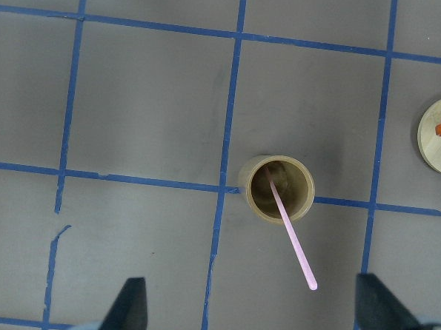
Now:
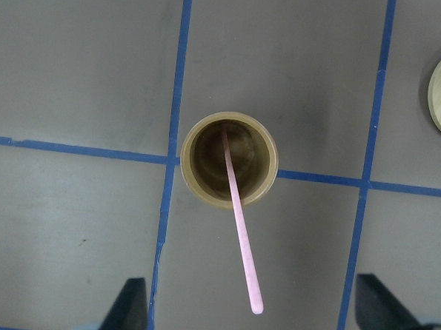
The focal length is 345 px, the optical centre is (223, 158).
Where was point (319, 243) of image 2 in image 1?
[338, 252]
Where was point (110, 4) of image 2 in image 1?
[177, 72]
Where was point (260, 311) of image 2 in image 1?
[314, 288]
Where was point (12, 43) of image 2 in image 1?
[101, 101]
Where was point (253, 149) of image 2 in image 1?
[286, 179]
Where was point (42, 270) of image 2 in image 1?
[119, 278]
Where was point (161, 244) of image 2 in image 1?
[213, 255]
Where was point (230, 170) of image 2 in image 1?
[276, 195]
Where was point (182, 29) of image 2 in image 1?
[231, 89]
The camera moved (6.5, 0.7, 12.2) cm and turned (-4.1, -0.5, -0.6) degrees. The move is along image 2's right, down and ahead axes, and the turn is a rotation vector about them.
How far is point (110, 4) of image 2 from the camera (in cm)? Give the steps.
Match in image 1: (177, 72)
Lens distortion: small
With the camera's turn undone = (177, 72) rotated by (4.1, 0.5, 0.6) degrees = (180, 45)
Disparity in x = 180 - 110 = 70 px
Pixels from centre = 180 - 223 = -43 px
Depth = (focal length * move right - pixels from centre * move ahead) / disparity = (345 * 6.5 - (-43) * 12.2) / 70 = (2242.5 - (-524.6)) / 70 = 2767.1 / 70 = 39.5 cm
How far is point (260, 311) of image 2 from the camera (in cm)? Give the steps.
Match in image 1: (314, 288)
Lens distortion: small
With the camera's turn undone = (314, 288) rotated by (4.1, 0.5, 0.6) degrees = (314, 262)
Disparity in x = 314 - 260 = 54 px
Pixels from centre = 314 - 223 = 91 px
Depth = (focal length * move right - pixels from centre * move ahead) / disparity = (345 * 6.5 - 91 * 12.2) / 54 = (2242.5 - 1110.2) / 54 = 1132.3 / 54 = 21.0 cm
